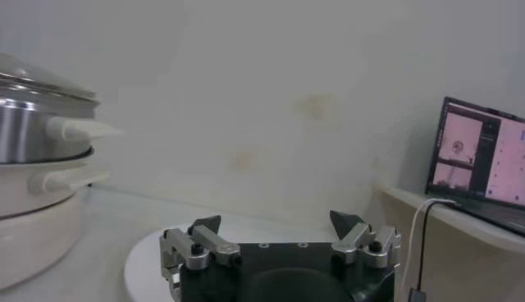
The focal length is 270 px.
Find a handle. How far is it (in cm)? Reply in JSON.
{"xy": [66, 129], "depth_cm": 28.1}
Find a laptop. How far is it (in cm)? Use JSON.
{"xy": [477, 176], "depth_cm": 71.8}
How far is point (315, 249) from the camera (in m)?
0.162
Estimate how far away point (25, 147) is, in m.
0.270
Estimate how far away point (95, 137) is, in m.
0.314
